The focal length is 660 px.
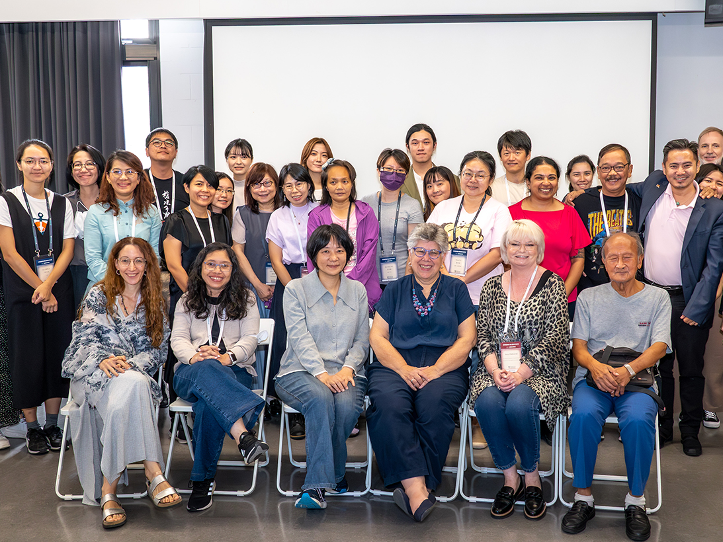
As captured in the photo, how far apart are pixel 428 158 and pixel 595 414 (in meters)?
1.92

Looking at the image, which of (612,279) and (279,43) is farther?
(279,43)

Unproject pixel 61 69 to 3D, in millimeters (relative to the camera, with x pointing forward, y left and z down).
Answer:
(5688, 2549, -1717)

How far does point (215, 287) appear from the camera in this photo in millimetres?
3117

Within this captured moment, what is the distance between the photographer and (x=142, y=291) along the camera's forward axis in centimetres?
314

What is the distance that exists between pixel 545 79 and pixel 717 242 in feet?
7.93

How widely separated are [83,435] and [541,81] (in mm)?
4191

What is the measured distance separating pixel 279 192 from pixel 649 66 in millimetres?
3272

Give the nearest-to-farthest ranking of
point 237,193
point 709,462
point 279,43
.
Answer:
point 709,462 < point 237,193 < point 279,43

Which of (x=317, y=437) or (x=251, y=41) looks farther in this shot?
(x=251, y=41)

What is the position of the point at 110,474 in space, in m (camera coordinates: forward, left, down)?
(2.88, 1.07, 0.87)

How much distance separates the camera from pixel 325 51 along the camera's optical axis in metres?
5.40

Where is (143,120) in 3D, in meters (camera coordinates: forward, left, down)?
(5.88, 1.92, -1.33)

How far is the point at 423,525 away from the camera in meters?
2.77

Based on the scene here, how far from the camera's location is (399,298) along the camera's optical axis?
10.1 feet

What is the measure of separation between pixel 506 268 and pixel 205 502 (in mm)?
1809

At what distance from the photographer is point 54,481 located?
3.28 m

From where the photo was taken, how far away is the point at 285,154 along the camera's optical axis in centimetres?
556

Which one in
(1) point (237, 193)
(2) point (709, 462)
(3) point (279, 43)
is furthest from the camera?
(3) point (279, 43)

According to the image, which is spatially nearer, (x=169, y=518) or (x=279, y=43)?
(x=169, y=518)

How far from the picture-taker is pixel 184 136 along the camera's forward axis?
19.0 ft

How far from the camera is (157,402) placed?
305cm

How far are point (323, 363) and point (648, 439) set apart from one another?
1.42 m
